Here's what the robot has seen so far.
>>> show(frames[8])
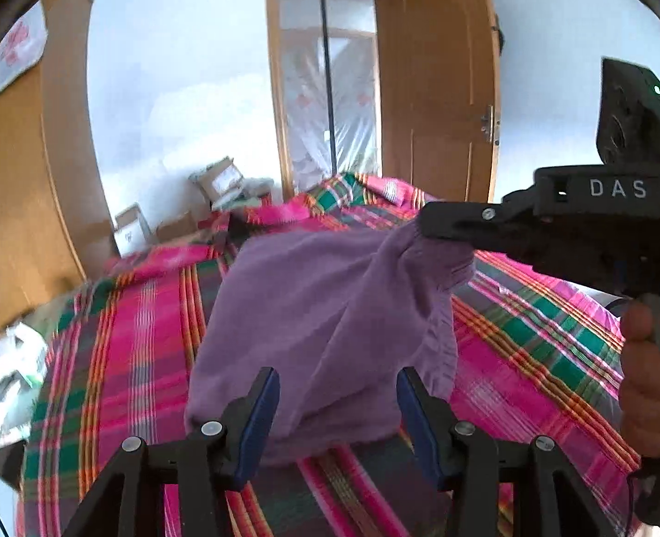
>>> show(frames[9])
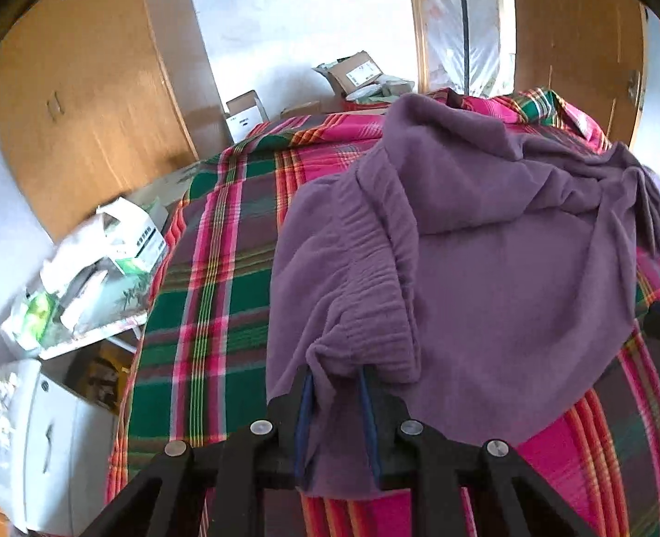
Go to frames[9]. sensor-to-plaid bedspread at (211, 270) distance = 21.5 cm
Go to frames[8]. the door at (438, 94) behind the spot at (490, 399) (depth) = 103.8 cm
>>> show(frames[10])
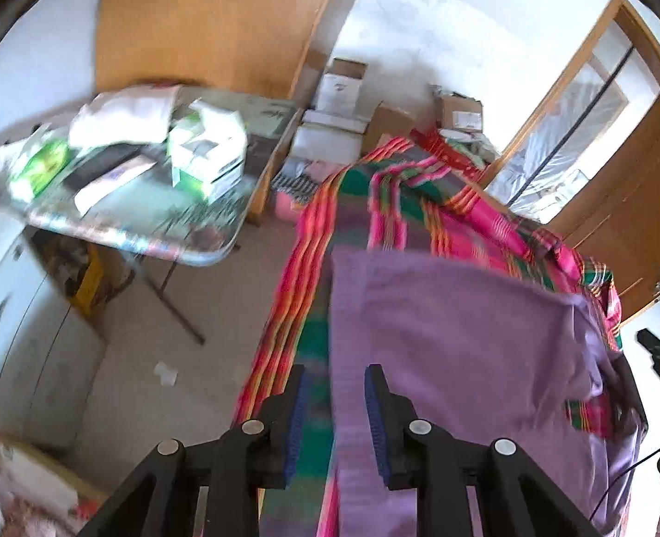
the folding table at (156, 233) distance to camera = 34.1 cm
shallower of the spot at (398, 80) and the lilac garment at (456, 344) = the lilac garment at (456, 344)
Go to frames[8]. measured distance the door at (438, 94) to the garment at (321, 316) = 153.0 cm
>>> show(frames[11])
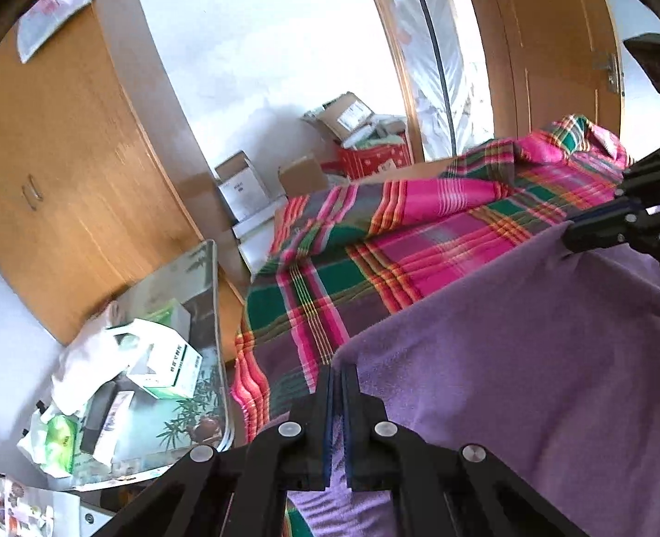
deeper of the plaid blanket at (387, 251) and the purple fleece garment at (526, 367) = the plaid blanket
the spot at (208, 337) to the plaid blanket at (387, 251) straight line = 33.7 cm
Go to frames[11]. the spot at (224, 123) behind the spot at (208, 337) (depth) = 61.4 cm
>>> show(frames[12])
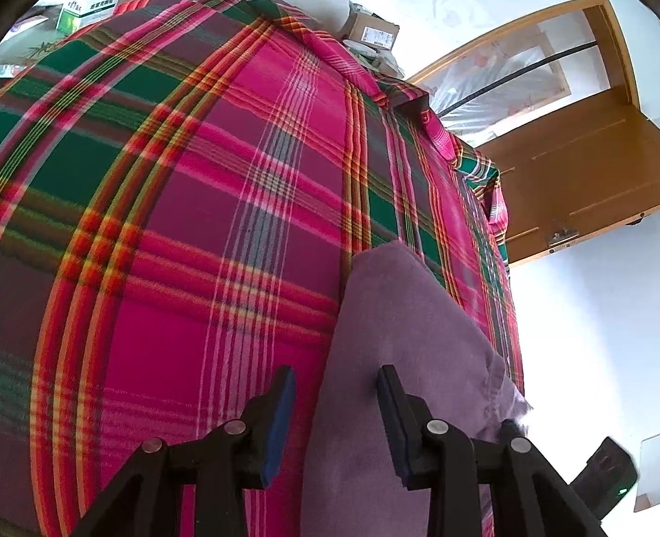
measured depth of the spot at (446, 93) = 143.7 cm
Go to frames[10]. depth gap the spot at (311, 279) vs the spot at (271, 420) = 14.9 cm
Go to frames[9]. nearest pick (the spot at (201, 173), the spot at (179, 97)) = the spot at (201, 173)
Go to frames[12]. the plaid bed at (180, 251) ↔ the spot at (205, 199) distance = 3.2 cm
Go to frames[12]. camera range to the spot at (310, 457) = 10.2 cm
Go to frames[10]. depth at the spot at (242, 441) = 6.4 cm
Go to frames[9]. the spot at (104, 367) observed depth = 69.7 cm
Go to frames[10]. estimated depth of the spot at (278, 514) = 11.6 cm
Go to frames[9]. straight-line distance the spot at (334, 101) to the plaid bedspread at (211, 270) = 128.9 cm
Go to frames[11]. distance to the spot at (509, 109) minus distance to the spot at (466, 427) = 122.4 cm
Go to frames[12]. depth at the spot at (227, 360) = 10.8 cm
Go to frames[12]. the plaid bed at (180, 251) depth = 11.1 cm
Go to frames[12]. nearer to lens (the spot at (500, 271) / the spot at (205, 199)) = the spot at (205, 199)
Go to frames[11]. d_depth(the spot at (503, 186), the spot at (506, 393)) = 16.8 cm
